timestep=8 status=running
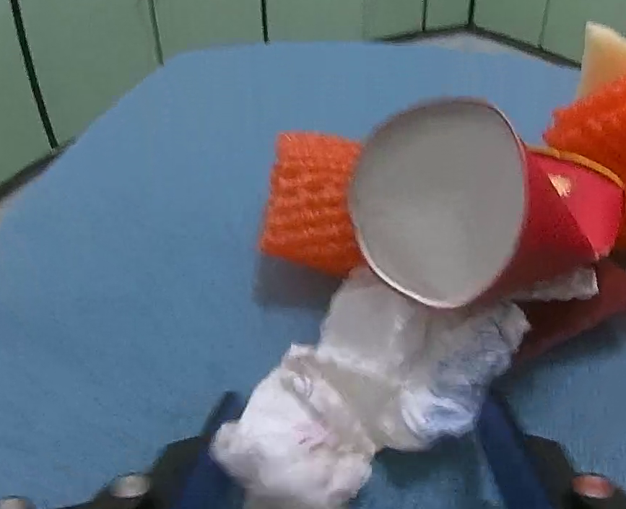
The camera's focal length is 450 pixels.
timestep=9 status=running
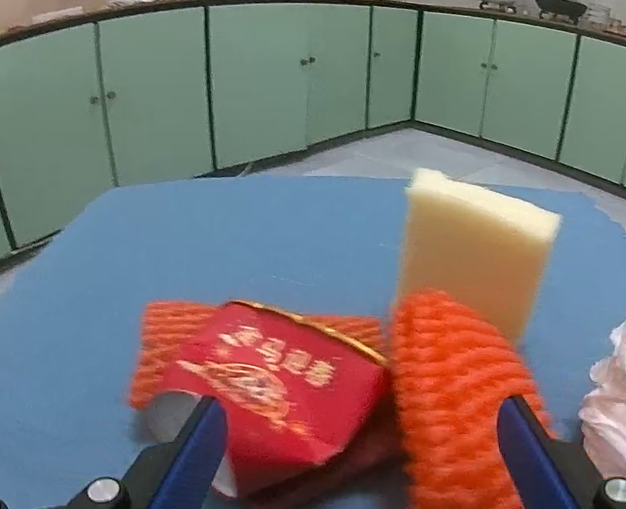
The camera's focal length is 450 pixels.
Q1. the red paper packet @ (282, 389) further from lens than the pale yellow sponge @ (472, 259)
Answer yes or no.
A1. No.

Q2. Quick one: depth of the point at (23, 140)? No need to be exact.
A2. 120cm.

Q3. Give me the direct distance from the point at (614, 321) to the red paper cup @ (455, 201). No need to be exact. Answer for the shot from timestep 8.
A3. It's about 10cm.

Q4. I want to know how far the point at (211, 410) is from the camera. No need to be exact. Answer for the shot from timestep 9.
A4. Around 11cm.

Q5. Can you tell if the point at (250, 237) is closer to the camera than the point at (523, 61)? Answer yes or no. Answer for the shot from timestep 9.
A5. Yes.

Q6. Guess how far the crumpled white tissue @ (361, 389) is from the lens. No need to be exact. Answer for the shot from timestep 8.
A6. Maybe 11cm.

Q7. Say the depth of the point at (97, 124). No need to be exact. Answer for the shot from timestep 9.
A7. Close to 137cm.

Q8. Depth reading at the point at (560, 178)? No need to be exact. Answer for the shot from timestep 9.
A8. It's roughly 196cm from the lens.

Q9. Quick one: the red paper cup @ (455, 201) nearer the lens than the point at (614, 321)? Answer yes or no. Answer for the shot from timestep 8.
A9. Yes.

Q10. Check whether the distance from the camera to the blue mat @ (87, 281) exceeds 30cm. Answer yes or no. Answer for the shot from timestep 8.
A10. No.

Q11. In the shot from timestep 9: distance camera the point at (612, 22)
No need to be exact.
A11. Roughly 161cm.

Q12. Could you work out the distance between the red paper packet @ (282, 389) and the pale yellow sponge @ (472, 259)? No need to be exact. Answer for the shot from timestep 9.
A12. Around 11cm.

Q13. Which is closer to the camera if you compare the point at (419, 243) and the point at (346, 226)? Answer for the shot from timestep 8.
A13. That's the point at (419, 243).

